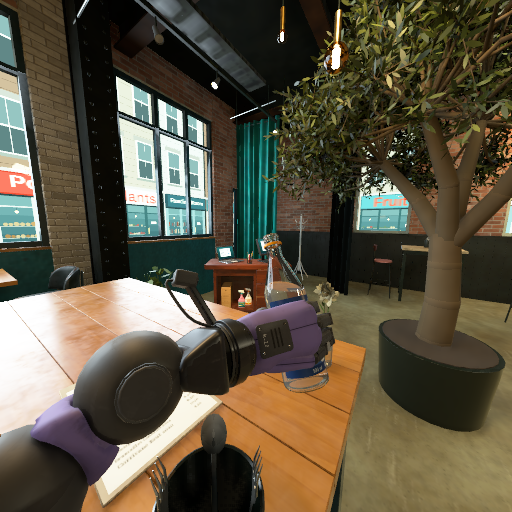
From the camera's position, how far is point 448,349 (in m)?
1.610

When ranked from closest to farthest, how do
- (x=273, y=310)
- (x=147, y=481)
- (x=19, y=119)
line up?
(x=273, y=310), (x=147, y=481), (x=19, y=119)

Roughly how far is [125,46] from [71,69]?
33.67 inches

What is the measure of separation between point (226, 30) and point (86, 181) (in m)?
2.669

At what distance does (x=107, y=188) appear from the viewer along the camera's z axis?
7.729 ft

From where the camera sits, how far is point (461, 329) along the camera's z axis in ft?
9.728

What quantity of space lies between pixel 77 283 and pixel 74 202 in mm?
1119

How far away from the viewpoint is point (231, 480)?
0.818 ft

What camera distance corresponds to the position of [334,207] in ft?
14.365

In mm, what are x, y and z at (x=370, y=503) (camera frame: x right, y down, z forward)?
(607, 1311, 1098)

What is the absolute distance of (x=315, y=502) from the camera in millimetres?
306

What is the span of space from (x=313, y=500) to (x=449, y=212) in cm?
191.2

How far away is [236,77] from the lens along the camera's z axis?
2.842 m

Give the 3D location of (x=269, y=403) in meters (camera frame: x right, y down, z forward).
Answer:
(0.031, 0.338, 0.474)

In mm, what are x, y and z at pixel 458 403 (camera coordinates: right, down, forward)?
(1411, 1027, 1443)

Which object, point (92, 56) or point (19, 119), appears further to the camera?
point (19, 119)

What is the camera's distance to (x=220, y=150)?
14.448 feet

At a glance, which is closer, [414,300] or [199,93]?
[199,93]

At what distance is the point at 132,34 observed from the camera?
97.94 inches

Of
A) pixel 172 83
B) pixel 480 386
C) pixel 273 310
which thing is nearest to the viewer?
pixel 273 310

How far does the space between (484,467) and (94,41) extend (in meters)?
4.745

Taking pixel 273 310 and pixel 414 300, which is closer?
pixel 273 310

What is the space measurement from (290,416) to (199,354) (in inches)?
15.61
